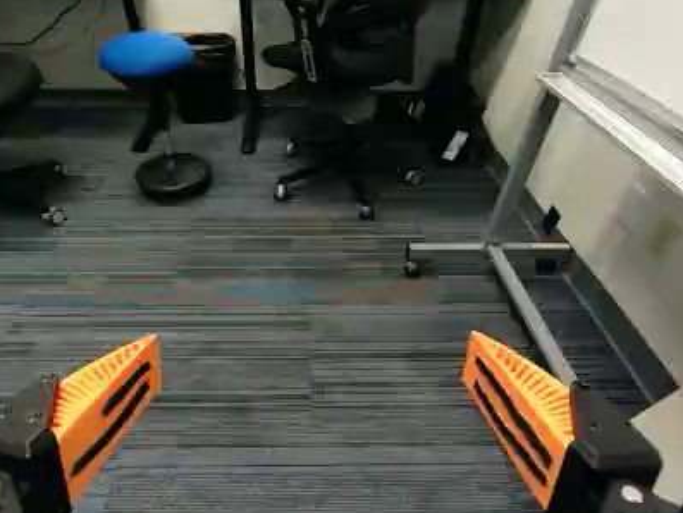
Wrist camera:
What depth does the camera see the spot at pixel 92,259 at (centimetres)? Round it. approximately 138 centimetres
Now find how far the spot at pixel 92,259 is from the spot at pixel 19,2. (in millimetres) approximately 1606 millimetres
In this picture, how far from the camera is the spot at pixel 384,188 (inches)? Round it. approximately 72 inches
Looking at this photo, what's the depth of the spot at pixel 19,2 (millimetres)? approximately 1904 millimetres
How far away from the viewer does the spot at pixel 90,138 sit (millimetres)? approximately 2013 millimetres
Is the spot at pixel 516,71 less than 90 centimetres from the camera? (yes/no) no
